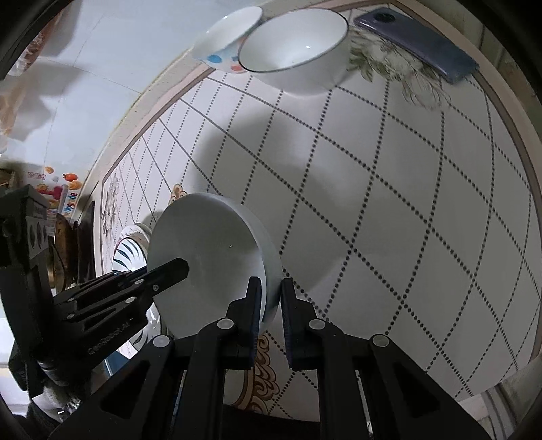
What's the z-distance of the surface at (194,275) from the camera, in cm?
approx. 17.4 cm

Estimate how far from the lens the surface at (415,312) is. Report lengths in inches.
approx. 5.1 in

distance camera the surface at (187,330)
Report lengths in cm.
approx. 15.0 cm

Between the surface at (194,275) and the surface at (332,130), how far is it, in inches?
approx. 7.1 in

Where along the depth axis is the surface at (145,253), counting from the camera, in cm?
approx. 22.9 cm

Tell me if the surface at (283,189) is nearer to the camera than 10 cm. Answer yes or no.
no

